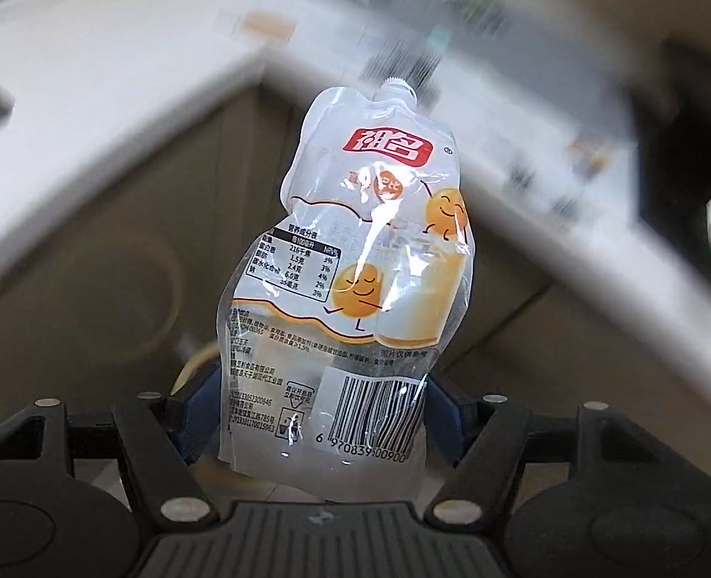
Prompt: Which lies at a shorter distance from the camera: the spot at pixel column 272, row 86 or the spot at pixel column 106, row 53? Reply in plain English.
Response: Comparing the spot at pixel column 272, row 86 and the spot at pixel column 106, row 53, the smaller distance from the camera belongs to the spot at pixel column 106, row 53.

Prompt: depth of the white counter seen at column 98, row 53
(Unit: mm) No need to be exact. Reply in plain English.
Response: In this image, the depth of the white counter seen at column 98, row 53 is roughly 376 mm.

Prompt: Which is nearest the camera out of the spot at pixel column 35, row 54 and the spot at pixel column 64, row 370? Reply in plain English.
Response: Of the spot at pixel column 35, row 54 and the spot at pixel column 64, row 370, the shallower in depth is the spot at pixel column 35, row 54.

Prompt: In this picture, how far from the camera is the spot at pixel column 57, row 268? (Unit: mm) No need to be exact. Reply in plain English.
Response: The range from the camera to the spot at pixel column 57, row 268 is 345 mm.

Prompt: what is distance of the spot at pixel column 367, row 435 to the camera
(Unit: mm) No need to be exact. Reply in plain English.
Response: The depth of the spot at pixel column 367, row 435 is 134 mm.

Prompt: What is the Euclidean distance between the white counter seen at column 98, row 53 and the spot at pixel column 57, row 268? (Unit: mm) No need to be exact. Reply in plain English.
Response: Going straight from the white counter seen at column 98, row 53 to the spot at pixel column 57, row 268 covers 226 mm.

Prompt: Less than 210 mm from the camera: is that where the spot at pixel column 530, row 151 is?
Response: no

